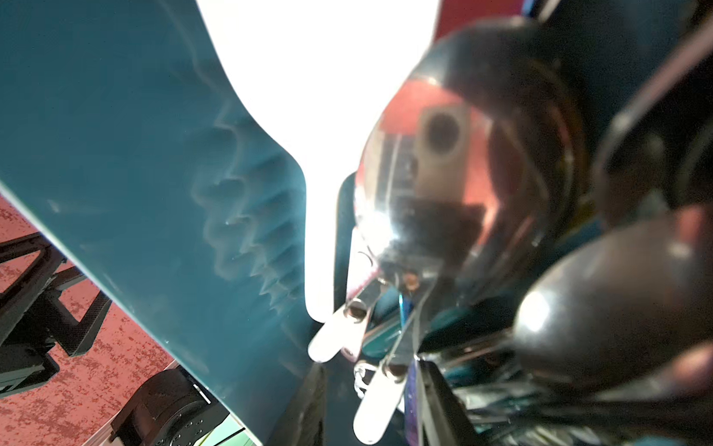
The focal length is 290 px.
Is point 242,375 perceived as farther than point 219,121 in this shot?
Yes

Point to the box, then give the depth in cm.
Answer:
(97,141), 5.7 cm

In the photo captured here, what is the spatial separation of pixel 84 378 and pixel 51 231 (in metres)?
0.73

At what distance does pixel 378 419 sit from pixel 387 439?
6.8 centimetres

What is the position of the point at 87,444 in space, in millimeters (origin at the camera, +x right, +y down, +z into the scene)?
(-533, 410, 615)

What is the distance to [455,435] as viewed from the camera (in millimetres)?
67

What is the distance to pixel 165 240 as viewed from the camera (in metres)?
0.08

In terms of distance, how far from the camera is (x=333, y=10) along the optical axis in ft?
0.14

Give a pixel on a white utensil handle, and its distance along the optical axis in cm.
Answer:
(374,413), 11.6 cm

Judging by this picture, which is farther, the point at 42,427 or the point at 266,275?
the point at 42,427

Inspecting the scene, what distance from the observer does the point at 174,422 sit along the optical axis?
336 millimetres

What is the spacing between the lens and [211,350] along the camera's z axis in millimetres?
119

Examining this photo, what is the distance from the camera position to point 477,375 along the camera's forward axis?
85 millimetres

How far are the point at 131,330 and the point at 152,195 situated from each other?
27.85 inches

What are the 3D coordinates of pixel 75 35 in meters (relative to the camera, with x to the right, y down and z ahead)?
(-0.044, -0.028, 0.047)

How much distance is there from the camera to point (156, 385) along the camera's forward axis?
14.48 inches

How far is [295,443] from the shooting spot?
0.221 feet

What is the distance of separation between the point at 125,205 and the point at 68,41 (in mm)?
31

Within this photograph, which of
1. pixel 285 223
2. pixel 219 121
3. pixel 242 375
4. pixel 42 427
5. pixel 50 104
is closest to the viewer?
pixel 50 104
